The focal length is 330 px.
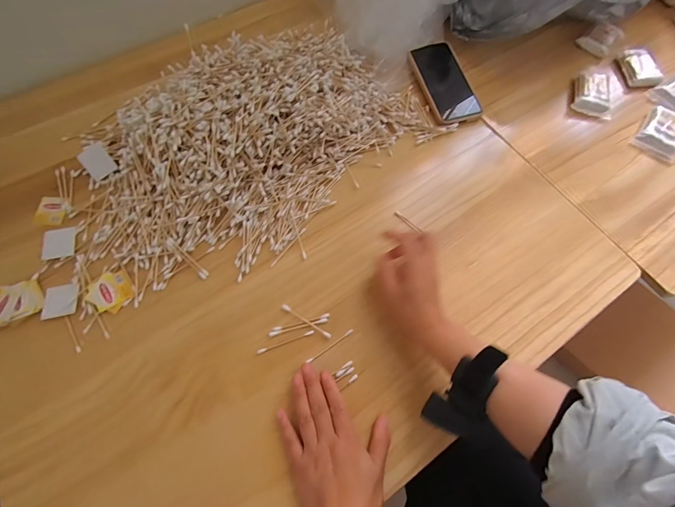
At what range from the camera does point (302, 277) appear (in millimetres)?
433

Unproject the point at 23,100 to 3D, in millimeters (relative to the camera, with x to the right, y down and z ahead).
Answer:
(-515, -251, 536)

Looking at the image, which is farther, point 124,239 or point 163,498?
point 124,239

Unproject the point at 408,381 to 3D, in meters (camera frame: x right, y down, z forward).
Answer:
(0.087, 0.157, 0.402)

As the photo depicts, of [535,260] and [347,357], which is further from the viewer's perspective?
[535,260]

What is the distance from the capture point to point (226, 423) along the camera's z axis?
367 mm

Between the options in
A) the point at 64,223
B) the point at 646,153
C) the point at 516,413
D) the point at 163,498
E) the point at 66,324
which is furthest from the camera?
the point at 646,153

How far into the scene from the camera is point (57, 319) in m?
0.400

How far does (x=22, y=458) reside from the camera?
0.338 m

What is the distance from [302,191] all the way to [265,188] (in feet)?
0.169

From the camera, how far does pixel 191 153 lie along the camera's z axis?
1.436 ft

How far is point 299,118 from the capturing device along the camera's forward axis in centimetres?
45.7

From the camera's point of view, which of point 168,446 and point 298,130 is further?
point 298,130

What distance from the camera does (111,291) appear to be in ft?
1.358

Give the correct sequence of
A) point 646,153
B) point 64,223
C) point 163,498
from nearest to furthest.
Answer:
point 163,498 < point 64,223 < point 646,153

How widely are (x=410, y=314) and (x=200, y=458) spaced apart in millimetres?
274

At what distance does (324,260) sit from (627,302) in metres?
0.888

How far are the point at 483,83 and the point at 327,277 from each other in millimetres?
511

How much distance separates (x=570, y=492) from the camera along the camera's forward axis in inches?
9.56

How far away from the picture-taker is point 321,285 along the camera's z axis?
42.9cm

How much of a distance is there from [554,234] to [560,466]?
13.09 inches

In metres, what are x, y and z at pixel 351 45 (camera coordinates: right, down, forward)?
(0.024, -0.363, 0.572)

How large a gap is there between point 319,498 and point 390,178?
1.336 feet
